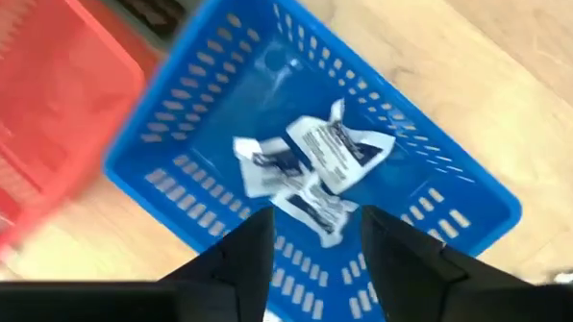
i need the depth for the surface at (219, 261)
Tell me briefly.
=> The surface at (219, 261) sits 0.065 meters from the camera.
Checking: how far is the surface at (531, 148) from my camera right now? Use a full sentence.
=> From the lens, the surface at (531, 148) is about 0.170 meters away.
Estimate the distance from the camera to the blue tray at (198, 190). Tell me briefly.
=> The blue tray at (198, 190) sits 0.173 meters from the camera.
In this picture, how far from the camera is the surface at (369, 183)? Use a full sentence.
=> The camera sees the surface at (369, 183) at a depth of 0.183 meters.
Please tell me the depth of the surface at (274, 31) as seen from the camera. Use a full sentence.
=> The photo places the surface at (274, 31) at a depth of 0.167 meters.
